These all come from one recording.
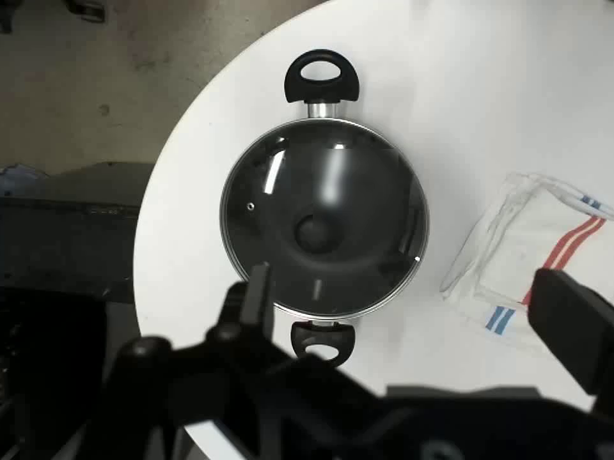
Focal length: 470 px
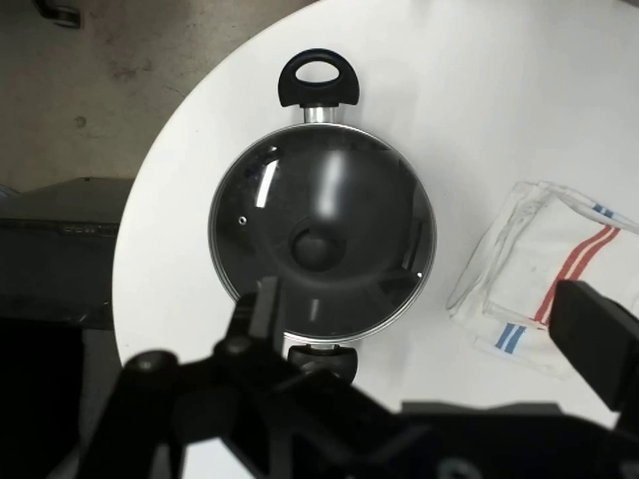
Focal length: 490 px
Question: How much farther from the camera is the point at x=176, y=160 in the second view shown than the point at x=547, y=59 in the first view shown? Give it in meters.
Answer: 0.103 m

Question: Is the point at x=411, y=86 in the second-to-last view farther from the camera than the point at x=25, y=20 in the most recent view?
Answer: nope

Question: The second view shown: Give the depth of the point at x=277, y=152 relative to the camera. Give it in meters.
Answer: 0.568 m

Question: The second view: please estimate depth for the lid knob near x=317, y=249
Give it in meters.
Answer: 0.463 m

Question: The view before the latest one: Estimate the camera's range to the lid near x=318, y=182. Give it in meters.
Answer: 0.631 m

